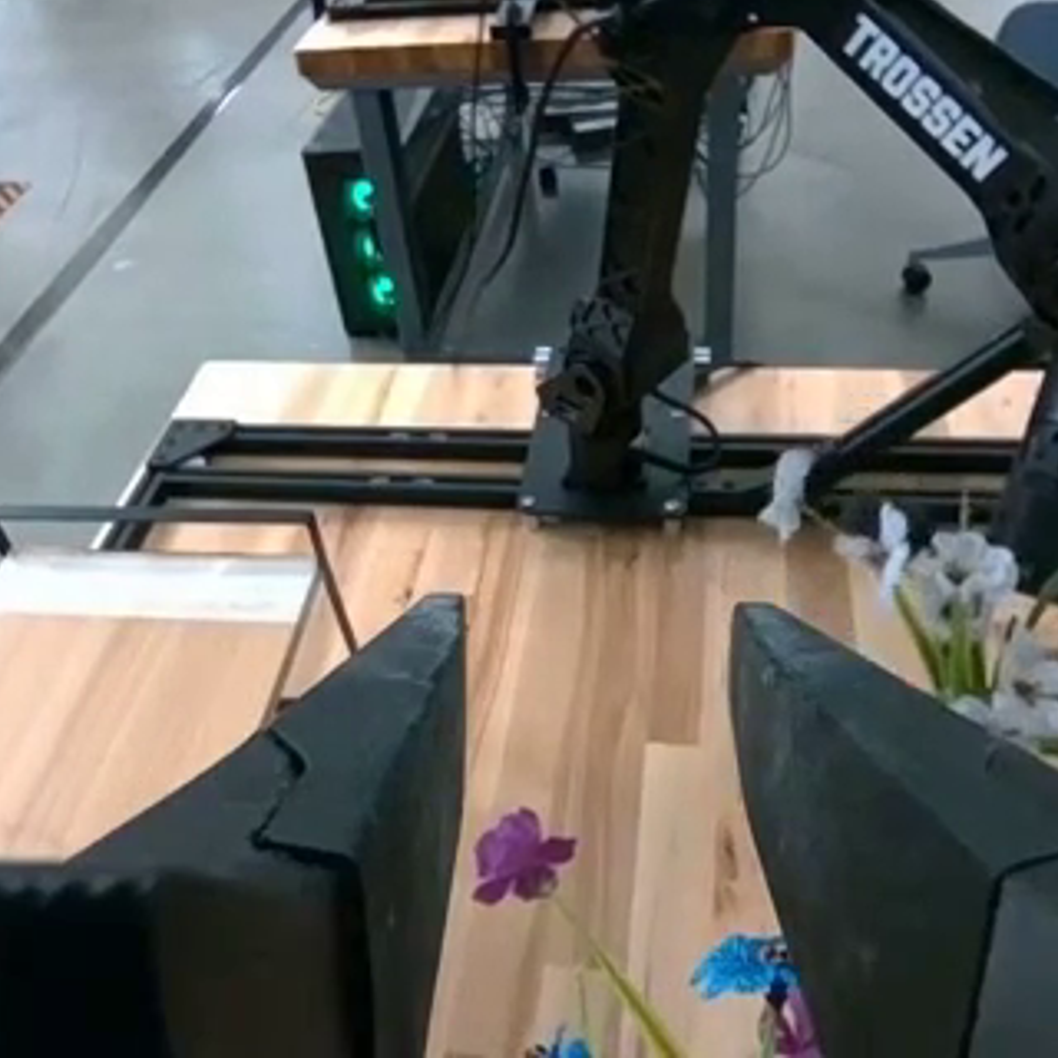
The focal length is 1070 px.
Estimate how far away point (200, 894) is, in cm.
4.0
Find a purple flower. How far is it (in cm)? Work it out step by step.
Location: (520, 857)
Edges: (480, 837), (552, 891)
Apparent size = √((552 − 480)² + (891 − 837)²) = 90 px
Real size ≈ 3.0 cm
Distance from the camera = focal length × real size ÷ apparent size = 1070 × 3.0 ÷ 90 = 35.7 cm
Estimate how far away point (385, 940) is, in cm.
6.8
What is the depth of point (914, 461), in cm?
81.5
